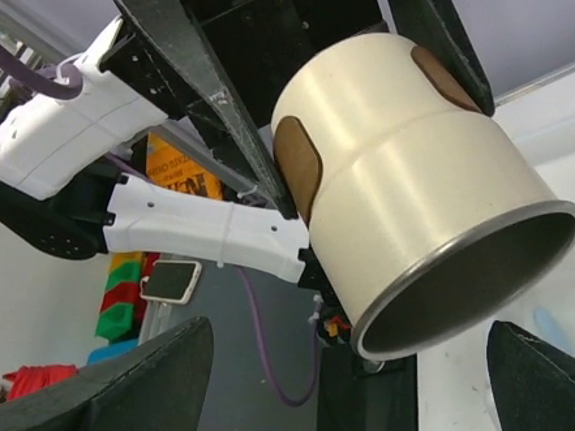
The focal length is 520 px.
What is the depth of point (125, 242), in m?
0.500
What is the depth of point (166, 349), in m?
0.114
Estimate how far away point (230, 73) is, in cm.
21.9
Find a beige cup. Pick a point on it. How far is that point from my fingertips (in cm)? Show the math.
Where the fingertips would meet: at (348, 331), depth ≈ 14.9 cm
Beige cup: at (434, 225), depth ≈ 12.0 cm
Ahead = object depth - fingertip depth = 12.0 - 14.9 = -2.9 cm
Right of the fingertips ≈ 2.1 cm
Down from the fingertips ≈ -2.8 cm
Total distance = sqrt(ahead^2 + right^2 + down^2) = sqrt((-2.9)^2 + 2.1^2 + (-2.8)^2) = 4.5 cm
